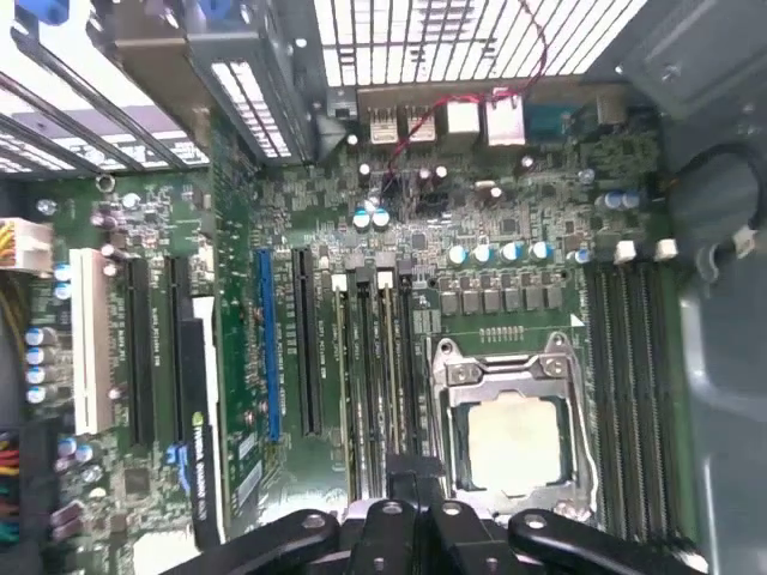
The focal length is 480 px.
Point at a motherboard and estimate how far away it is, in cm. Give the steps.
Position in the image: (265, 332)
Endpoints: (27, 359), (676, 314)
Size in pixels = sqrt((676 - 27)**2 + (359 - 314)**2) = 651 px
True size ~ 31.6 cm
Distance = focal length * true size / size in pixels = 480 * 31.6 / 651 = 23.3 cm
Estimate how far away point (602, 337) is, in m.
0.233
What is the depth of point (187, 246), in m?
0.234
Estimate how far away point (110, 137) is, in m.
0.192
